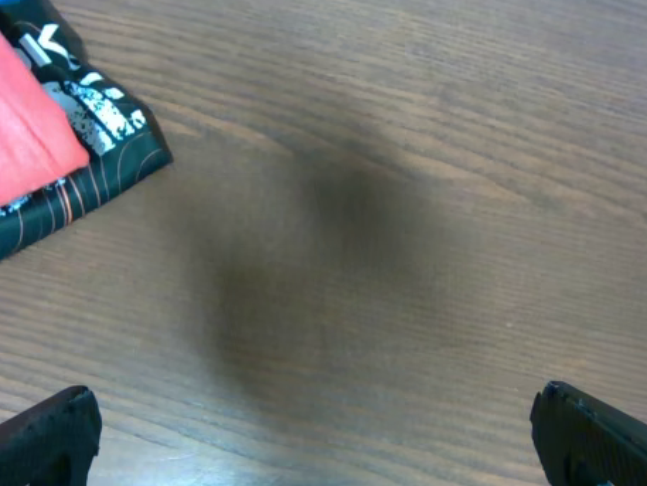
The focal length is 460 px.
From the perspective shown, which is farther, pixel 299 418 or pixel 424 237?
pixel 424 237

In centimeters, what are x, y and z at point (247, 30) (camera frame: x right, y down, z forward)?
(-5.4, -15.1, 32.5)

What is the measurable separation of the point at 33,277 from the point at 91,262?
0.103ft

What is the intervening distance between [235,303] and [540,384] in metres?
0.183

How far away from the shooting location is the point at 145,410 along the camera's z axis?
238 millimetres

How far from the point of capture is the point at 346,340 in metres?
0.262

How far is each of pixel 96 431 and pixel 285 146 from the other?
228 mm

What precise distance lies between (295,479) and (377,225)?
0.151m

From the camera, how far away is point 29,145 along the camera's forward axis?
0.711 ft

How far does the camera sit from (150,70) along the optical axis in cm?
30.5

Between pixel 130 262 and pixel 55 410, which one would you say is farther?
pixel 130 262

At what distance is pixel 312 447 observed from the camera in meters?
0.242

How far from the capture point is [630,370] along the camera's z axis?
277mm

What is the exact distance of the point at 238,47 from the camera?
320 mm

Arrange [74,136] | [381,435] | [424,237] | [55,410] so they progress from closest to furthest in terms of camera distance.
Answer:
[55,410] → [74,136] → [381,435] → [424,237]

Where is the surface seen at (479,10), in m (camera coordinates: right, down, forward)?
(0.120, -0.180, 0.357)

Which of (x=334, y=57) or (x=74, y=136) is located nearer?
(x=74, y=136)

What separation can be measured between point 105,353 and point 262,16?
25.0 centimetres

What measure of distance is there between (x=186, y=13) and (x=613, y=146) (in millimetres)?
319

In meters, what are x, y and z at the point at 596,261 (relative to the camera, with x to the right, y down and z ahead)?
(0.176, 0.012, 0.298)

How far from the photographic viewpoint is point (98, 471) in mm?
226

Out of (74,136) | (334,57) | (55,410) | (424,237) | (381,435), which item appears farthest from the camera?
(334,57)

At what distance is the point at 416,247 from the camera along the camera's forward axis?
28.6 cm
